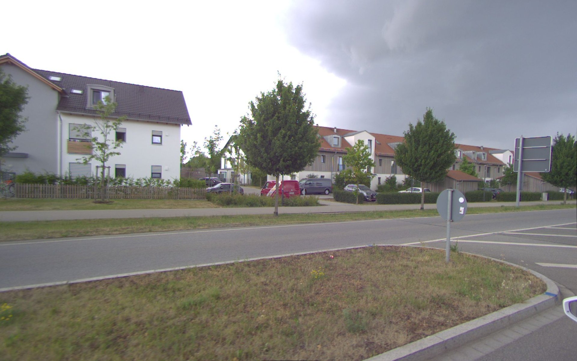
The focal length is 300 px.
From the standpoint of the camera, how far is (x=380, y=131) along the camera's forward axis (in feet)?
183

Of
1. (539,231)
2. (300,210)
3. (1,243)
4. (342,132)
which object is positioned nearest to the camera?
(1,243)

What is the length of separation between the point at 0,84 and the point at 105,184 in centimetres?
1110

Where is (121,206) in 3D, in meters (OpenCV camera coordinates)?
(-9.18, 1.26, 16.03)

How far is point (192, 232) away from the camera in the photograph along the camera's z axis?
824cm

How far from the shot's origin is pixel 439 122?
20.4 m

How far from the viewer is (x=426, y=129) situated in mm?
20356

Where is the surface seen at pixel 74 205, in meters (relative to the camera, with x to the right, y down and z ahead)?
(-11.41, 1.15, 15.61)

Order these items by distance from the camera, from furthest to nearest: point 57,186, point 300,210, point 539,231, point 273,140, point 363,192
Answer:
point 363,192
point 57,186
point 300,210
point 273,140
point 539,231

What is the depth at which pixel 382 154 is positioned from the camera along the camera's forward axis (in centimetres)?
4893

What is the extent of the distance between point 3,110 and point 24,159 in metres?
14.9

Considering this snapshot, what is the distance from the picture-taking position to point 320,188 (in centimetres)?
3671

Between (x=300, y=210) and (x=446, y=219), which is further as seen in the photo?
(x=300, y=210)

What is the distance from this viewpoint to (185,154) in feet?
161

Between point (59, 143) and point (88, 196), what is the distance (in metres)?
6.43

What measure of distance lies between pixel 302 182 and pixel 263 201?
14.0 m

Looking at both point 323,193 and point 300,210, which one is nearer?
point 300,210

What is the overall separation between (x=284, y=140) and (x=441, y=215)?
8.83 metres

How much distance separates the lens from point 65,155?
888 inches

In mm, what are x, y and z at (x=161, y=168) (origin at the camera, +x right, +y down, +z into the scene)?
(-11303, -1230, 25944)

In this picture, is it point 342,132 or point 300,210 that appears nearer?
point 300,210

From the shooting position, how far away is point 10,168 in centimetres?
2110

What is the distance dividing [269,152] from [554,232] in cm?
1080
